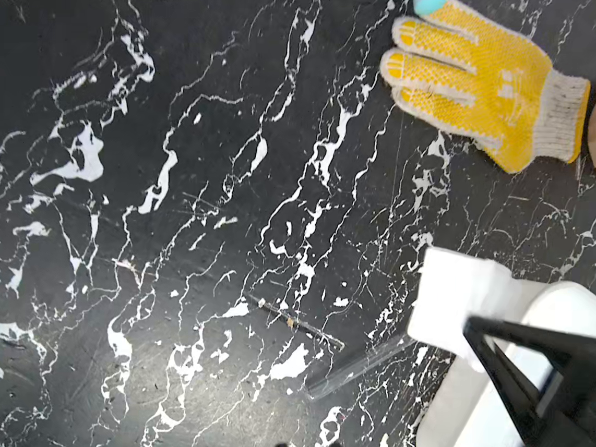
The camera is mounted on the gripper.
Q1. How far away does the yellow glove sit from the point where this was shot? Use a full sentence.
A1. Looking through the camera, the yellow glove is about 32.1 centimetres away.

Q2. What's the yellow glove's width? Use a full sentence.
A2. The yellow glove is approximately 10.8 centimetres in width.

